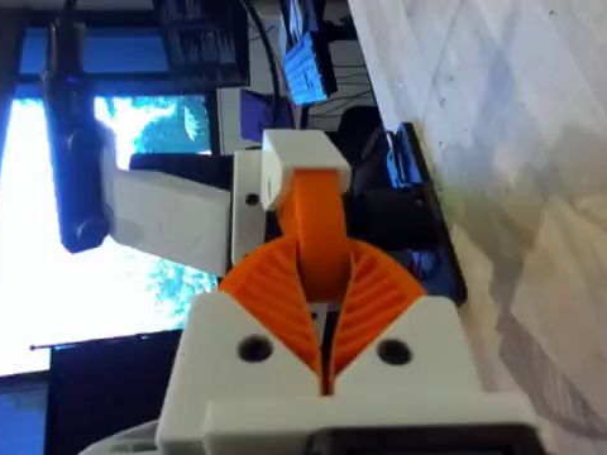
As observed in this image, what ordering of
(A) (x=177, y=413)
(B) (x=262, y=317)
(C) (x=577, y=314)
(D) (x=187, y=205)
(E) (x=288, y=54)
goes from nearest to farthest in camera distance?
(A) (x=177, y=413)
(B) (x=262, y=317)
(C) (x=577, y=314)
(D) (x=187, y=205)
(E) (x=288, y=54)

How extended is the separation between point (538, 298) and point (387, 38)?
0.886 feet

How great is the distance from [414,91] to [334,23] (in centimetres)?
31.1

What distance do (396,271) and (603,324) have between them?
0.132m

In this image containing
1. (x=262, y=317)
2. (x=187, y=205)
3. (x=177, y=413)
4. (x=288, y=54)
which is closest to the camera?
(x=177, y=413)

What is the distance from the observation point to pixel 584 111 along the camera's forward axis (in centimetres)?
21.6

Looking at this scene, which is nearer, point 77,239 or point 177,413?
point 177,413

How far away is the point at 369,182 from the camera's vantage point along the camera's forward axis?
0.474 metres

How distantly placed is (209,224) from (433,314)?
17.2 cm

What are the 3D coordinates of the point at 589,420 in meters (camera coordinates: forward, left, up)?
(0.243, -0.151, -0.102)

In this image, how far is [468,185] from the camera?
322 mm

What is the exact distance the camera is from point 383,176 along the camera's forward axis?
0.452 m

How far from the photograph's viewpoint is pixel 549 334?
264mm

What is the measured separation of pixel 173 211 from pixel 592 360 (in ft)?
0.805

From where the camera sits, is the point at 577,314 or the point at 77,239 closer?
the point at 577,314

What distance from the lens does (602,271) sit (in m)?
0.221

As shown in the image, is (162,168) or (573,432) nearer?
(573,432)

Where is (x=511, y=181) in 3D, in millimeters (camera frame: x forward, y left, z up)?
(276, -125, 28)

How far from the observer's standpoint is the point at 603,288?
0.221m

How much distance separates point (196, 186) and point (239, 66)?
792mm

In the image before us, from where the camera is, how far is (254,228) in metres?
0.269

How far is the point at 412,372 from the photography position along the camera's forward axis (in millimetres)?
121

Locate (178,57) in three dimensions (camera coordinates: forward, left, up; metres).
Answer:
(0.996, 0.268, 0.367)
